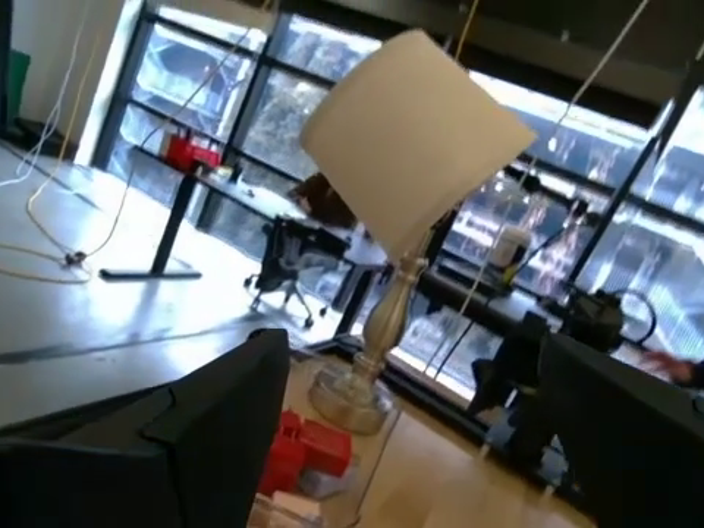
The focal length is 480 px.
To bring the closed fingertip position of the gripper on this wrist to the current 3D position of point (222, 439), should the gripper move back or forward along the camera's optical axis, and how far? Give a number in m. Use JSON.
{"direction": "back", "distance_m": 0.036}

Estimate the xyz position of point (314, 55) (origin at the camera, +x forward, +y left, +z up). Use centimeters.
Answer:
(429.8, 33.5, 188.5)

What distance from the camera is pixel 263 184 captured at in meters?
4.535

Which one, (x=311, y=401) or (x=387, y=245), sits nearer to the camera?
(x=387, y=245)

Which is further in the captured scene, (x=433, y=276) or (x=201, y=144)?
(x=201, y=144)

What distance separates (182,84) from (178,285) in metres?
2.595

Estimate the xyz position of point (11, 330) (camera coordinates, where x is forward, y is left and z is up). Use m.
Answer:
(1.972, 1.397, -0.274)

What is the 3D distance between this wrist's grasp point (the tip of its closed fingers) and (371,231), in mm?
513

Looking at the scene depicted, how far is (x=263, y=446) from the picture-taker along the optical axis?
3.61 inches

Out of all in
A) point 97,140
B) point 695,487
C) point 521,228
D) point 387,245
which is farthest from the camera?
point 97,140

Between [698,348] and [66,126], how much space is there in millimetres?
5785

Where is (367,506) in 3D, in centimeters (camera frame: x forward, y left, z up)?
(50.7, -1.7, -26.2)

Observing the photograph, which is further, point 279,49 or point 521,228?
point 279,49

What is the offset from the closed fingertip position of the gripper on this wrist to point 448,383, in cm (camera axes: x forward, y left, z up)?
(81.7, -17.6, -21.5)

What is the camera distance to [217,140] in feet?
15.366

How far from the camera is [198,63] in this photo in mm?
4729

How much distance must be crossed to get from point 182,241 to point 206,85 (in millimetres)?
1815

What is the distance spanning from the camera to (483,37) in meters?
3.368

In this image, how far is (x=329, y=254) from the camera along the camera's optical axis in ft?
7.742

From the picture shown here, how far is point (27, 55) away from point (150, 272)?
3.085 m

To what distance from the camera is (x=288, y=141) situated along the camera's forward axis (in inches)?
175.21

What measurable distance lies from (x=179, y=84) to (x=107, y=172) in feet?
3.841

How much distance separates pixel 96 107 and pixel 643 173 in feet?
16.128

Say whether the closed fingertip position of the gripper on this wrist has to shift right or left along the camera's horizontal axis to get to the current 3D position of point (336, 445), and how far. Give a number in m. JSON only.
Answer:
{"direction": "left", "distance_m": 0.030}

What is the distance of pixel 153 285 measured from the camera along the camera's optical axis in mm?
2999

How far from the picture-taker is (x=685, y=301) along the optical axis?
3132 mm

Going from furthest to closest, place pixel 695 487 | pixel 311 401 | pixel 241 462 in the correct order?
pixel 311 401 > pixel 241 462 > pixel 695 487
